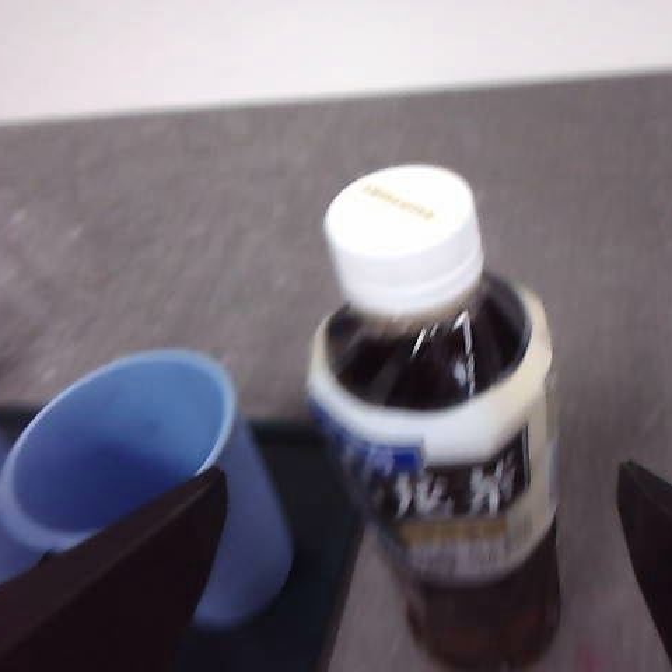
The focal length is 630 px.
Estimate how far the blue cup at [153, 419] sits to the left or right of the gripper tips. left 0.113 meters
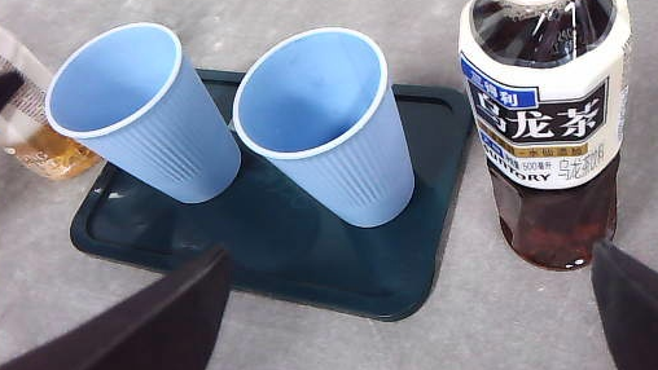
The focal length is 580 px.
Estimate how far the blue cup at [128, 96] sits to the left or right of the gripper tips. left 0.182 meters
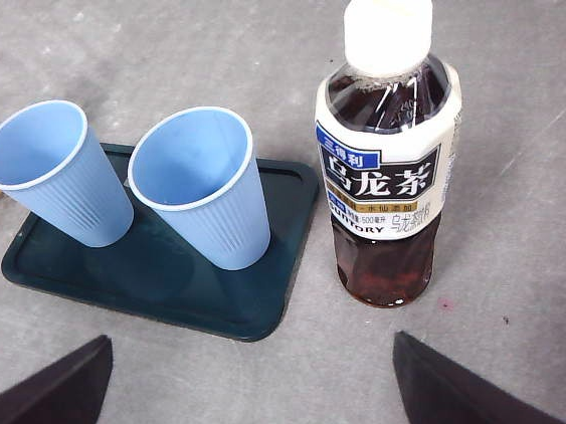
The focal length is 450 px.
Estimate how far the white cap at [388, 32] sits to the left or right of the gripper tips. right 0.047 meters
